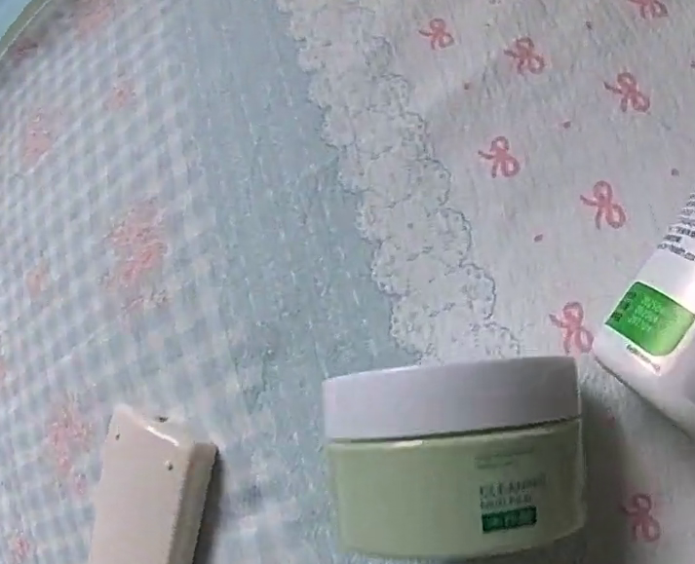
How far from the camera would you say point x=377, y=265 is?
Approx. 209mm.
I'm trying to figure out if point x=554, y=15 or point x=290, y=205 is closer to the camera. Which?
Point x=554, y=15.
What is the depth value of point x=224, y=437?
Approx. 234mm.
Seen from the camera, which is farther off, point x=408, y=450 or point x=304, y=30?
Point x=304, y=30.
Find the real distance, not the image one, between point x=224, y=437 and point x=304, y=30.
Approx. 178mm.
Taking 100mm as the threshold, is point x=273, y=206 beyond it from the camera?
Yes.
